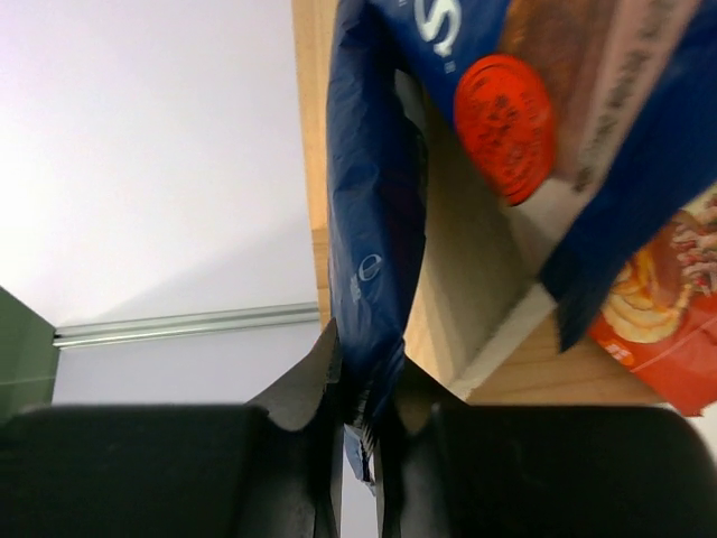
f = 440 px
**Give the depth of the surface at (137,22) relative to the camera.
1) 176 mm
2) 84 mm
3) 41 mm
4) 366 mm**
4)

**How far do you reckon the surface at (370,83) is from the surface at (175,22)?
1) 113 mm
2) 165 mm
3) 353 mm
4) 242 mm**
3)

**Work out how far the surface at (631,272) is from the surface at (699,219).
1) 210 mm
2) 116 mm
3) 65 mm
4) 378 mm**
3)

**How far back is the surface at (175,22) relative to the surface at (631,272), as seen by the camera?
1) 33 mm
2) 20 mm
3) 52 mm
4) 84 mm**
4)

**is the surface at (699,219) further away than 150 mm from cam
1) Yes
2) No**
1)

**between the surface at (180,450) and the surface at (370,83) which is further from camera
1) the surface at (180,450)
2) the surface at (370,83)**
2)

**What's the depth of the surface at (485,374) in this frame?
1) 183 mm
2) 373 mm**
1)

